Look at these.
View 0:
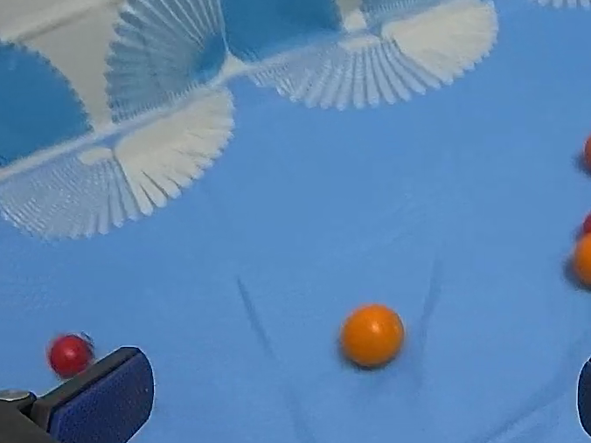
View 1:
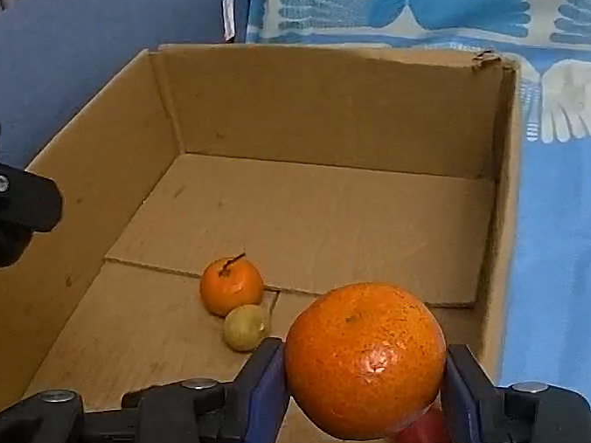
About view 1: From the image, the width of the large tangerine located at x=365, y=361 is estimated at 33 millimeters.
